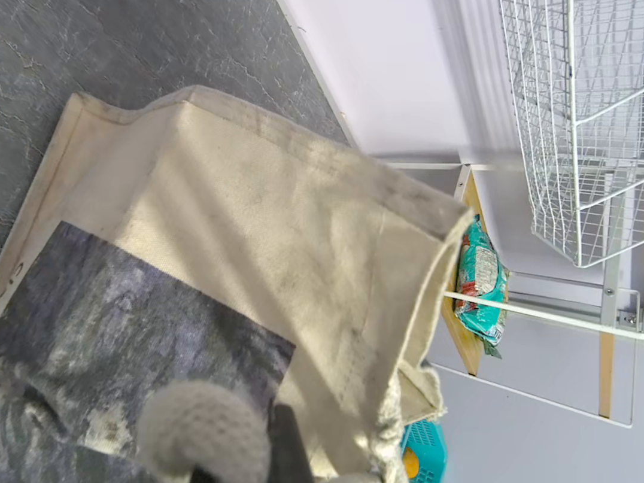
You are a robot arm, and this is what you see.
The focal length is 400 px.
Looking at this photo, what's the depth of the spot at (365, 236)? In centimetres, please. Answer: Approx. 21.2 centimetres.
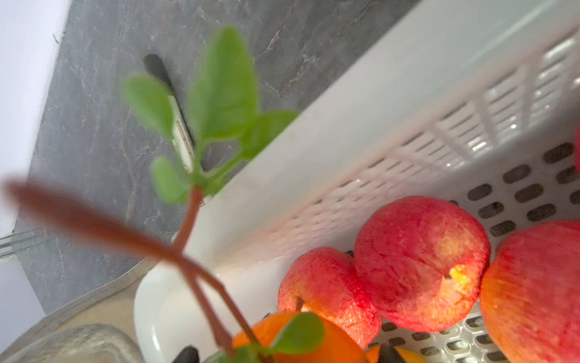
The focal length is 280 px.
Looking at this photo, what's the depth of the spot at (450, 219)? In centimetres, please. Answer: Approx. 11.0 centimetres.
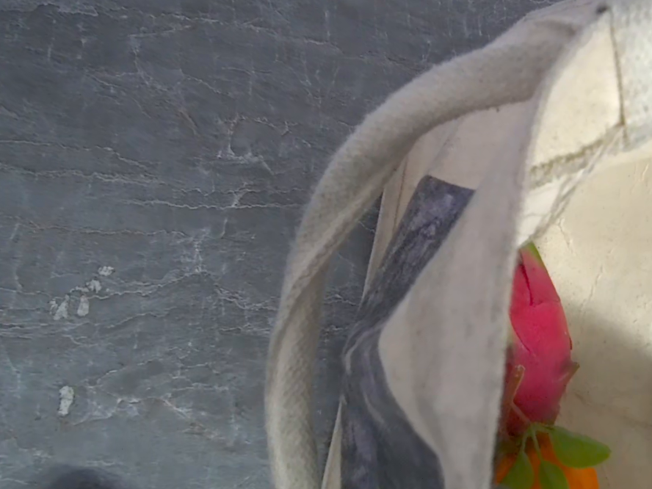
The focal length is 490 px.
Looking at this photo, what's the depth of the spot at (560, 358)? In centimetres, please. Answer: Approx. 27.1 centimetres.
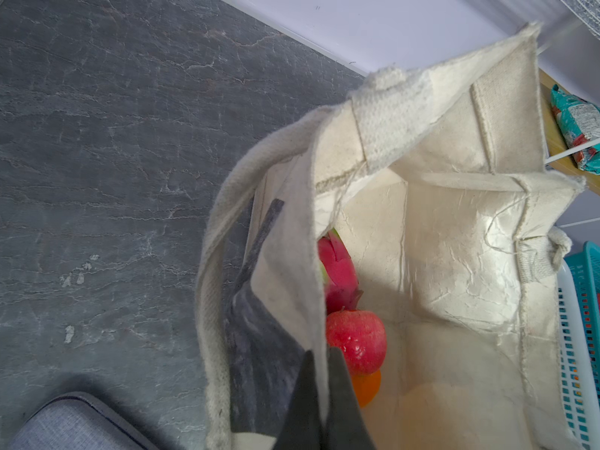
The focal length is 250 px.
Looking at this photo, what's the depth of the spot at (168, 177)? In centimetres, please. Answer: Approx. 32.0 centimetres.
